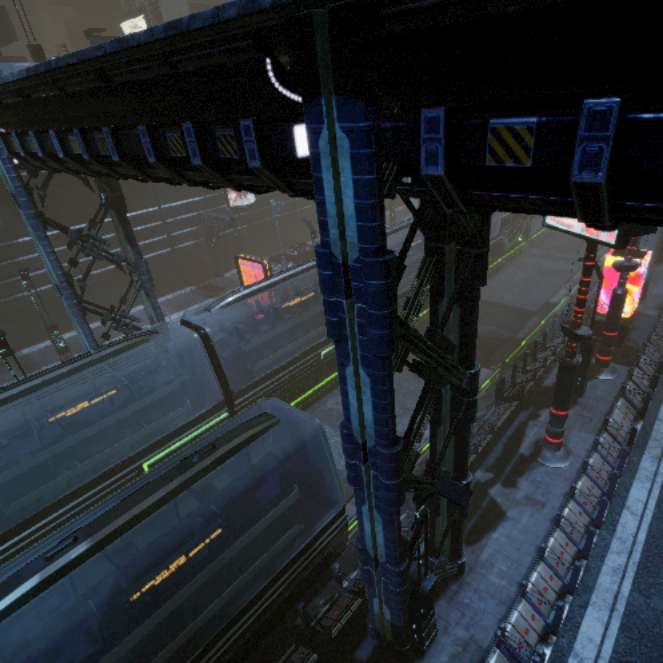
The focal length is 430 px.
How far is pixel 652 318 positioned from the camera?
848 inches

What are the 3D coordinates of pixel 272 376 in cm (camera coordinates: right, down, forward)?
(-231, 188, 1751)

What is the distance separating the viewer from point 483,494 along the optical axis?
13.2m

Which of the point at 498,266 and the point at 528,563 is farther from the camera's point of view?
the point at 498,266

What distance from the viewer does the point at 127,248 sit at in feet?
56.2

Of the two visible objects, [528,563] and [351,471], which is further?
[528,563]

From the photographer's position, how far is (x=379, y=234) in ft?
16.0

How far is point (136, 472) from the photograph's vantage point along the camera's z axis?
14.2 meters

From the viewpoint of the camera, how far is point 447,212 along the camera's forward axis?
691 centimetres

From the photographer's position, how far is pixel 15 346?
26.6 m

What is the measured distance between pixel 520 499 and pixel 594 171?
12.5 metres

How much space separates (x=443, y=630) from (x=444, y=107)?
37.0 ft

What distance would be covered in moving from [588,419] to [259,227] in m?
28.9

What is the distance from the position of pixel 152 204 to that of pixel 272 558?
26.2 m

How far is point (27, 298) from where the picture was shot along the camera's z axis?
86.4ft

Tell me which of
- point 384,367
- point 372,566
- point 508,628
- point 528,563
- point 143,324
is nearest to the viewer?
point 384,367

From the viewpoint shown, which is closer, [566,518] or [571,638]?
[571,638]

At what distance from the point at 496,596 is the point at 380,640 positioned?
3.21 meters

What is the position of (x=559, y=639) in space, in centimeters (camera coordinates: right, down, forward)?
(540, 729, 929)

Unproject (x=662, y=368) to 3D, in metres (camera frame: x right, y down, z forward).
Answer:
(13.50, 1.52, 16.21)

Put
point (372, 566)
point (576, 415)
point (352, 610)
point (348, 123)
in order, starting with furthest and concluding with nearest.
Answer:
point (576, 415), point (352, 610), point (372, 566), point (348, 123)

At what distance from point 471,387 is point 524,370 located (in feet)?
38.9

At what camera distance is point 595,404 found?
1621 cm
